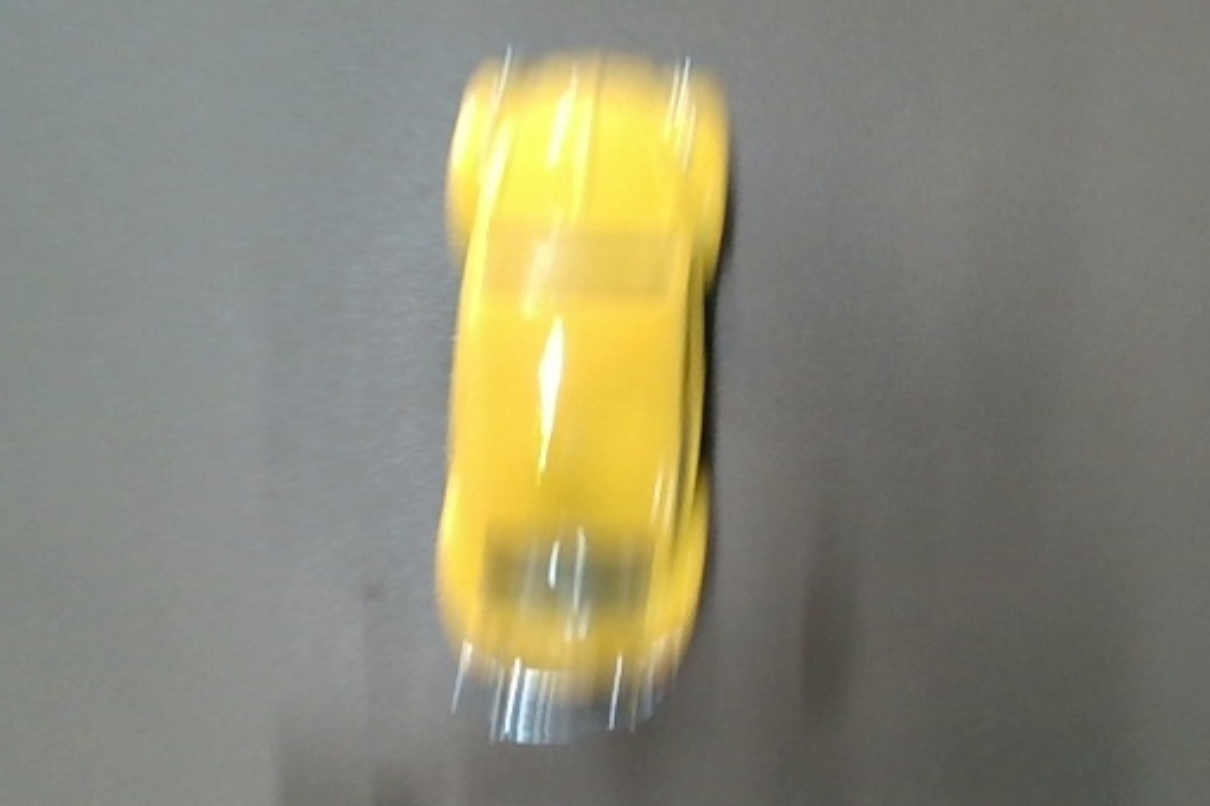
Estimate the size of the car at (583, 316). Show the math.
Real size: about 13.0 cm
Opposite edges: (571, 735), (591, 55)
Size in pixels = sqrt((591 - 571)^2 + (735 - 55)^2) = 680 px
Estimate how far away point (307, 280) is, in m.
0.176
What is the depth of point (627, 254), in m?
0.144
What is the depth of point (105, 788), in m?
0.179
